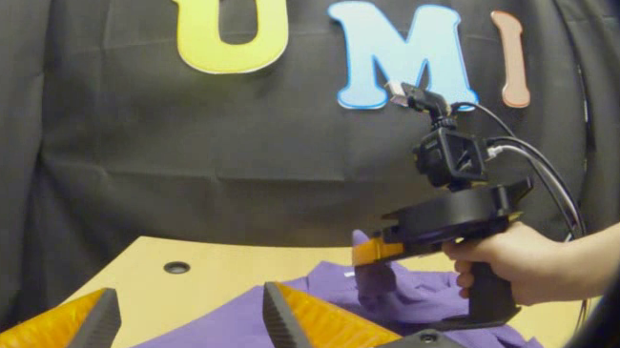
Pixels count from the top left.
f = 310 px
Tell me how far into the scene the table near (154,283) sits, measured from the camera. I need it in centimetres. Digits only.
48.9
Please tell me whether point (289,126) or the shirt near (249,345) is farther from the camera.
point (289,126)
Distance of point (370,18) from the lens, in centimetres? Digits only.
76.1
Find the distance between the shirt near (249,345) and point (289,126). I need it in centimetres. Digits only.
60.1
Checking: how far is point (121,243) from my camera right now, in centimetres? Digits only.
83.1
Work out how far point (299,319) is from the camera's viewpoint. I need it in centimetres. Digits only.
11.6
